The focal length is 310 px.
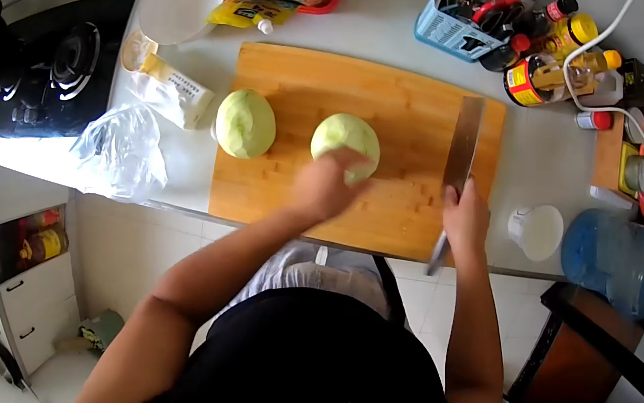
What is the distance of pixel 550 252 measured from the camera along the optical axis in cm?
51.7

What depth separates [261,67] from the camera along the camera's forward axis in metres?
0.54

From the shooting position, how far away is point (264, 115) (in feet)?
1.64

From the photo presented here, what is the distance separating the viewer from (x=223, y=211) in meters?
0.58

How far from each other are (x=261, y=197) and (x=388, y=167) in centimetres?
24.6

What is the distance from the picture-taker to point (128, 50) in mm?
543

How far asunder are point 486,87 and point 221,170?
0.58 m

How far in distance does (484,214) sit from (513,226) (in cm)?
21.8

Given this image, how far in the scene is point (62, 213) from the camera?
1.32 metres

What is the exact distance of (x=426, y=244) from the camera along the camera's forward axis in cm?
59.5

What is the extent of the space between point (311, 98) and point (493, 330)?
0.49 m

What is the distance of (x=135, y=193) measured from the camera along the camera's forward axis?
1.683ft

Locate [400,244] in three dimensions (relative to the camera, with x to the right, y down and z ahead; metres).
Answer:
(0.156, 0.086, 0.595)

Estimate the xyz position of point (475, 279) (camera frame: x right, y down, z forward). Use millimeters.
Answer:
(214, 108, 380)

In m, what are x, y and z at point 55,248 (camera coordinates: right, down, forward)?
(-1.432, 0.244, 1.169)

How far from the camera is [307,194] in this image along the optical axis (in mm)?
367

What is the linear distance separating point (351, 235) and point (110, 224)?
1.55 metres

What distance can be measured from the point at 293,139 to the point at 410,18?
364mm
